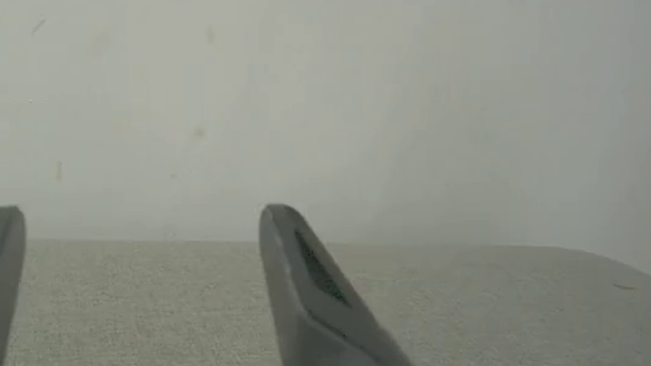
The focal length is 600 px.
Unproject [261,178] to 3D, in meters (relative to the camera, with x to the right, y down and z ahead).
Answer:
(-0.063, -0.003, 0.601)

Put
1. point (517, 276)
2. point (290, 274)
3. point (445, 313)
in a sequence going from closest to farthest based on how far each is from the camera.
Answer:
1. point (290, 274)
2. point (445, 313)
3. point (517, 276)

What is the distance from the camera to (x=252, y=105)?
0.555 m

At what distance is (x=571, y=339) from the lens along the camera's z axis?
0.425 metres

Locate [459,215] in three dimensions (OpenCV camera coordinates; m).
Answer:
(0.144, 0.035, 0.746)

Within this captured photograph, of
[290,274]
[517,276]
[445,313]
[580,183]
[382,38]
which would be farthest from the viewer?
[580,183]

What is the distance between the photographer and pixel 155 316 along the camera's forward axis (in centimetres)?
32.7

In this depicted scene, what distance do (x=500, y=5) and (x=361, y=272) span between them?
1.071 feet

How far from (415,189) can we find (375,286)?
0.296 metres

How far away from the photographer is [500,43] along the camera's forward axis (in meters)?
0.644

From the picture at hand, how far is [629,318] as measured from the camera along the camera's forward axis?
1.562ft

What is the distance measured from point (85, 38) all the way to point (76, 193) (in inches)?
5.80

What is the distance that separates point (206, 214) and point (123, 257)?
0.221 meters

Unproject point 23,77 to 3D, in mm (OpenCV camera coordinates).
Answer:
(-241, -84, 447)

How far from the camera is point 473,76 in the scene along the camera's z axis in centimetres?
65.1

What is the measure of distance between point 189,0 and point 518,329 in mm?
330

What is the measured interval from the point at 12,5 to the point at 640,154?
0.730 m

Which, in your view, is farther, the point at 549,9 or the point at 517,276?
the point at 549,9

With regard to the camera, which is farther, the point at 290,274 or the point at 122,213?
the point at 122,213

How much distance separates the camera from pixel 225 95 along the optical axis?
0.536m

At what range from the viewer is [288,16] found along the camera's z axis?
525 mm

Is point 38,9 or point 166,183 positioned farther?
point 166,183

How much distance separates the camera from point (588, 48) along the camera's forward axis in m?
0.697
